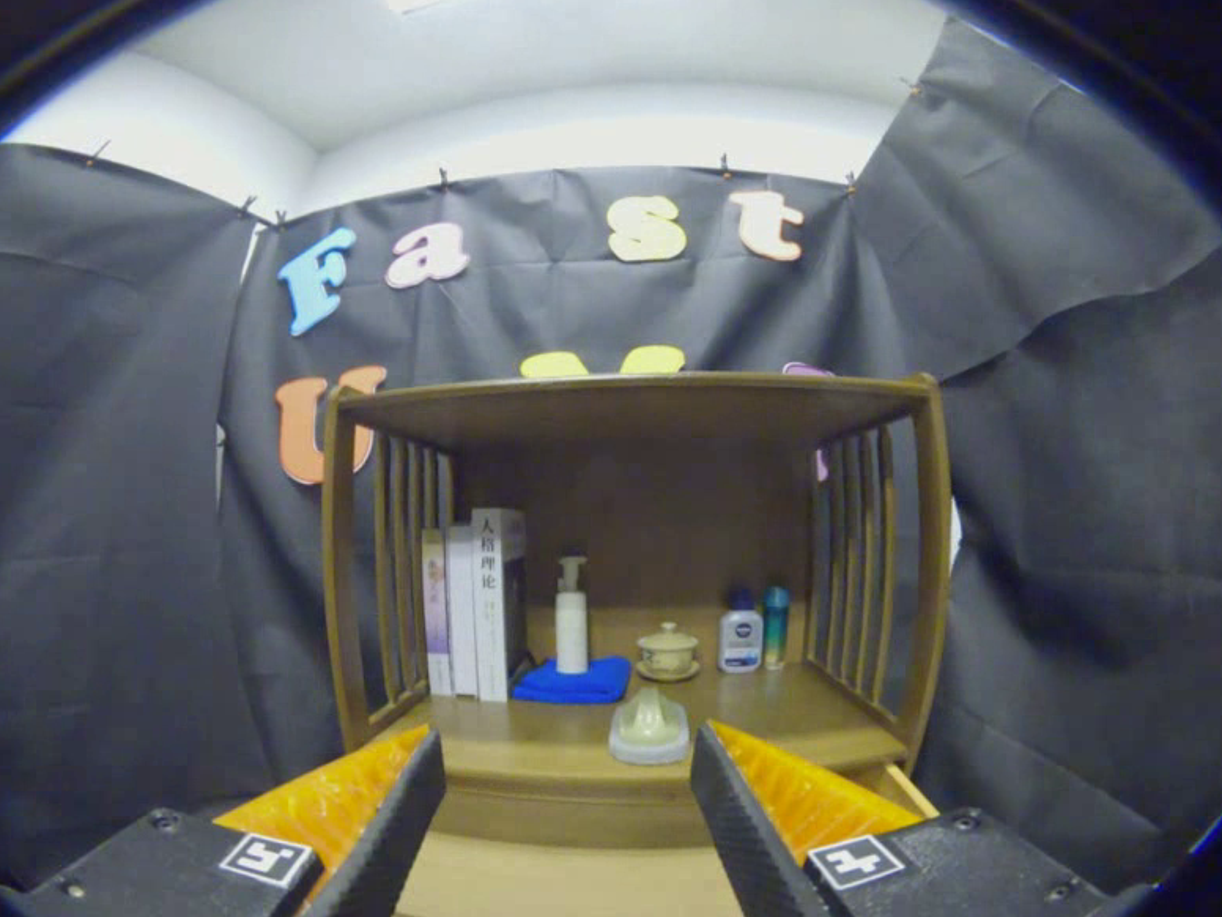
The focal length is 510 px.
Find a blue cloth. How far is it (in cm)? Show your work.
Position in the image: (555, 689)
Endpoints: (518, 680), (627, 680)
Span in pixels = 627 - 518 = 109 px
Real span ~ 14.0 cm
Distance = focal length * real span / span in pixels = 510 * 14.0 / 109 = 65.5 cm
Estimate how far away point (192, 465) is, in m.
0.923
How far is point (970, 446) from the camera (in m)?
0.762
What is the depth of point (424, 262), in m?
1.056
